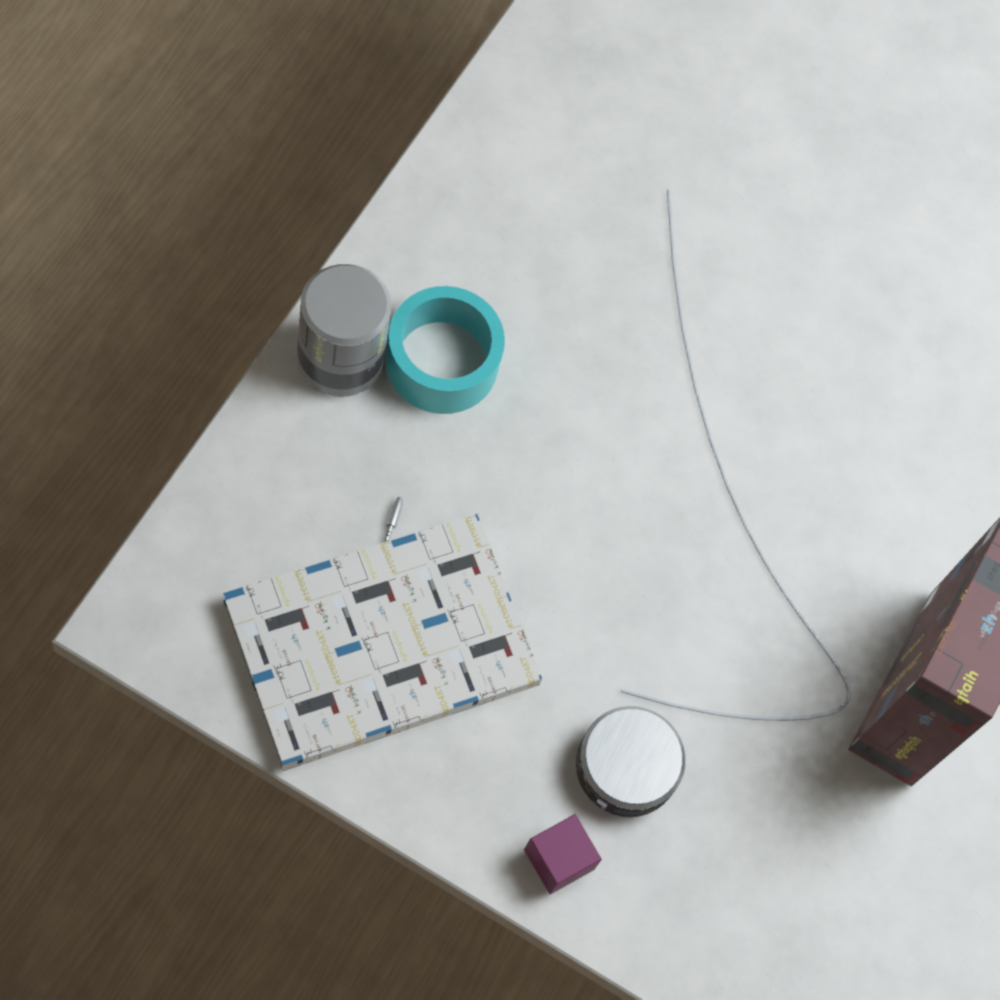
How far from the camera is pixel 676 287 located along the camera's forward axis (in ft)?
6.359

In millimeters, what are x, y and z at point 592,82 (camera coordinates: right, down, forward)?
(85, -384, 2010)

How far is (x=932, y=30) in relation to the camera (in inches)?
81.74

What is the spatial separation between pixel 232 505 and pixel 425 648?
0.204 m

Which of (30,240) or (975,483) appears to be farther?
(30,240)

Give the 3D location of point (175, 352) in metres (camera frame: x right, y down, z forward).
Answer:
(-0.394, -0.179, 2.656)

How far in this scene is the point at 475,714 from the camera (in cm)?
177.5

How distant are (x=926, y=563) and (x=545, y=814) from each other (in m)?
0.402

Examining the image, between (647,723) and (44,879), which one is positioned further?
(44,879)

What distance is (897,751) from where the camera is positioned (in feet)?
5.739

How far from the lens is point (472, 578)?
179.7 centimetres

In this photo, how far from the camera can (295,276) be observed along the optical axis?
271.3 cm

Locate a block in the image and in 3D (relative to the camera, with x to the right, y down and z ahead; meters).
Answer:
(562,854), at (0.049, 0.275, 1.698)

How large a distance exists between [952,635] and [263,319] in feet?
4.176

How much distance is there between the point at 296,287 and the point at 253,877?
2.416ft

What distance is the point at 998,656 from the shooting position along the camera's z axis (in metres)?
1.624

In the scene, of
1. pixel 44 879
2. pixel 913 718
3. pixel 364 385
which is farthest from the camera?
pixel 44 879

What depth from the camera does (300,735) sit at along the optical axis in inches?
68.16

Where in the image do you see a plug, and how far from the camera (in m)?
[394, 516], 1.821 m
